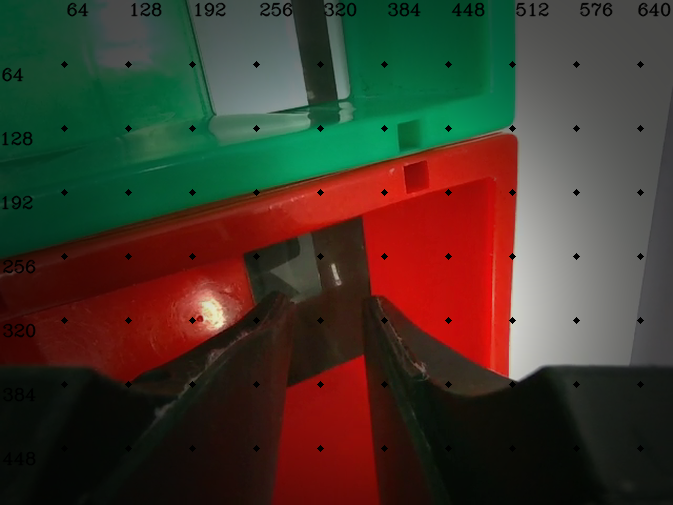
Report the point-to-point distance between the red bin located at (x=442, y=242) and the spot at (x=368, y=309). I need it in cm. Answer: 3.1 cm
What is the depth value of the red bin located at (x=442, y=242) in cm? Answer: 12.9 cm
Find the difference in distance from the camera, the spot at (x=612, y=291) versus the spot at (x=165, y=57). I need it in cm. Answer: 17.4 cm
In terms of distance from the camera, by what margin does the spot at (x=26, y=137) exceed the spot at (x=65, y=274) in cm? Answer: 5.4 cm
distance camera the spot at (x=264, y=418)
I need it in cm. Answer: 9.5 cm
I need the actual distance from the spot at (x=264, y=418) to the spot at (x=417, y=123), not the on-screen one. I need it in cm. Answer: 7.5 cm
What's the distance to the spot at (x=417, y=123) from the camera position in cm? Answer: 9.2 cm
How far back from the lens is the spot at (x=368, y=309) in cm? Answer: 12.6 cm
